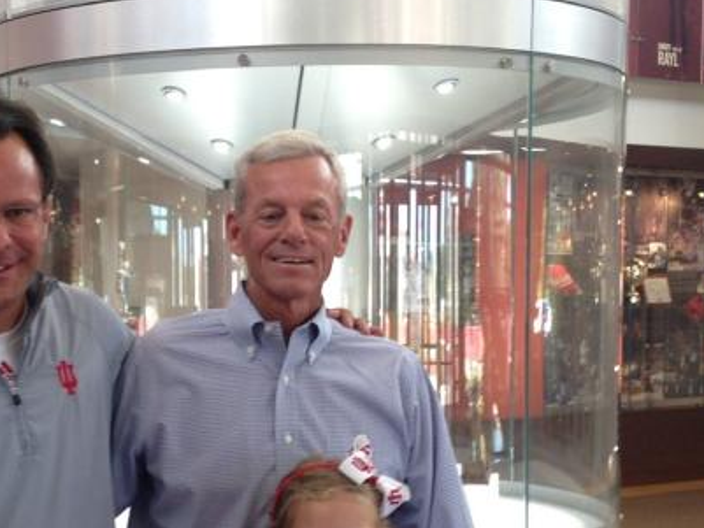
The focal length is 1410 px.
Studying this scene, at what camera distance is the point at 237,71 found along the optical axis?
334 centimetres

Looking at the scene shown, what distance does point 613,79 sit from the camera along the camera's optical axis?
3.95 metres

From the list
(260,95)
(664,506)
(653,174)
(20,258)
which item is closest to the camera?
(20,258)

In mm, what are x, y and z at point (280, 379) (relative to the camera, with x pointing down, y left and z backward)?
(168, 104, -2040)

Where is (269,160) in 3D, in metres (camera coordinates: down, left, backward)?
(-0.15, 0.12, -2.04)

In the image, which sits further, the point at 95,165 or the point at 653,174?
the point at 653,174

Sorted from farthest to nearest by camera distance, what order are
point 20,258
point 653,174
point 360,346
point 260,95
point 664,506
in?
point 653,174 → point 664,506 → point 260,95 → point 360,346 → point 20,258

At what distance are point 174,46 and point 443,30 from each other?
2.05 ft

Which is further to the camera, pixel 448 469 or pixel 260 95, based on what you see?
pixel 260 95

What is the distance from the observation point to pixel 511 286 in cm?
383

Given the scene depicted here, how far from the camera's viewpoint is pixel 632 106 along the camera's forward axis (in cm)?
1166

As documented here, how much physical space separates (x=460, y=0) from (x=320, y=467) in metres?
1.81

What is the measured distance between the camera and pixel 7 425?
180 centimetres

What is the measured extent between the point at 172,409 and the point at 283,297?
23cm

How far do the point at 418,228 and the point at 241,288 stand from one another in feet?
5.47

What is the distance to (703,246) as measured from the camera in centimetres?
1304

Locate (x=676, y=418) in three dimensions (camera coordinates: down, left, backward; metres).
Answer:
(1.28, -2.64, -11.84)

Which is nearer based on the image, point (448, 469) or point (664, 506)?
point (448, 469)

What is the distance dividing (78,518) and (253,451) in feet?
0.94

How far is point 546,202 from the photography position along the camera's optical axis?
3849mm

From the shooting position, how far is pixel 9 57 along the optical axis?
11.3ft

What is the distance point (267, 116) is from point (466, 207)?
0.61 meters

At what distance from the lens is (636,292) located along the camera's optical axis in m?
12.6
